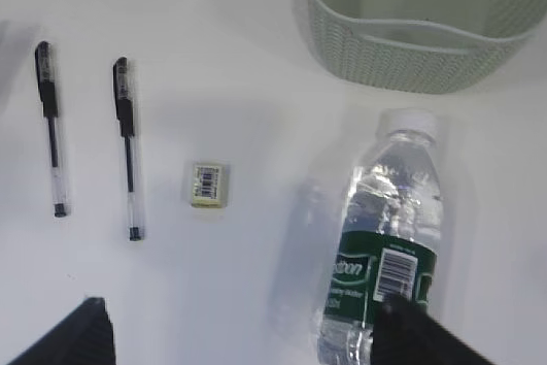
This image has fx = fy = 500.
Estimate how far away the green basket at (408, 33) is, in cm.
30.4
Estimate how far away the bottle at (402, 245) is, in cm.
29.7
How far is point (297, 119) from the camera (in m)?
0.391
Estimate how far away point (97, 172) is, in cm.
39.1
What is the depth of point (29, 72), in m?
0.421
